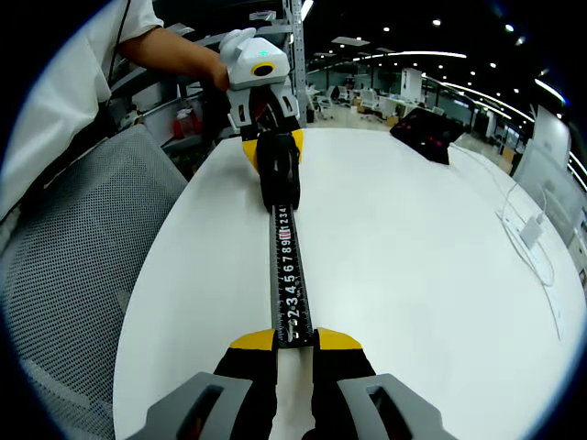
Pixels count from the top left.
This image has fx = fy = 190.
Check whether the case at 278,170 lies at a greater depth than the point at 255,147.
no
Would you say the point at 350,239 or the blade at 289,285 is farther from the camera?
the point at 350,239
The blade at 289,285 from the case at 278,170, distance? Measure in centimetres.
12.2 cm
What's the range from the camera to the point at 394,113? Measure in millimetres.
3012 mm
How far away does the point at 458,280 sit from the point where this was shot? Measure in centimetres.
14.5 cm
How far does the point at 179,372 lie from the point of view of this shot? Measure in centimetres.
9.7 cm
